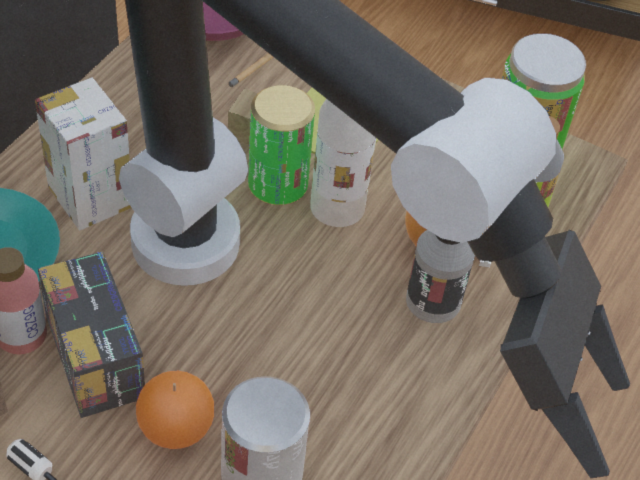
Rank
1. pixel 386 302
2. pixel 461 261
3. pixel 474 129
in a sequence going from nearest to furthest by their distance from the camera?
pixel 474 129, pixel 461 261, pixel 386 302

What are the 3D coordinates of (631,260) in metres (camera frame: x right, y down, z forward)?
(0.632, 0.042, 2.431)

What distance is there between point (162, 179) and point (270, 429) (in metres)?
0.27

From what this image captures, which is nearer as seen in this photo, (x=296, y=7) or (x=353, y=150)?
(x=296, y=7)

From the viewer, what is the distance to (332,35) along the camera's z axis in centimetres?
88.3

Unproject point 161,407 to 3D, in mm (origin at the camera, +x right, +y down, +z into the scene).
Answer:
(-140, 148, 1057)

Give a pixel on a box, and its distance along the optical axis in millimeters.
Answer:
(92, 333), 1082 millimeters

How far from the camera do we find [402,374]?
1.17 metres

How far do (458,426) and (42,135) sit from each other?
1.673ft

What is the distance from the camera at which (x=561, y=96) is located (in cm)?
124.9

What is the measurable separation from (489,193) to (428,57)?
198.9 centimetres

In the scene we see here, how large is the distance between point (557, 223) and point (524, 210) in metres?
0.45

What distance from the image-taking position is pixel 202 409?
1.07m

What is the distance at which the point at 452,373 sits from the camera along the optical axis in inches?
46.28

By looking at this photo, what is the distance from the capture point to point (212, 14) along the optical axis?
4.873 feet

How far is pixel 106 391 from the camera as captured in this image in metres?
1.10

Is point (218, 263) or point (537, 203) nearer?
point (537, 203)

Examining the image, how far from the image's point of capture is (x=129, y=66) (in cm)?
142.1
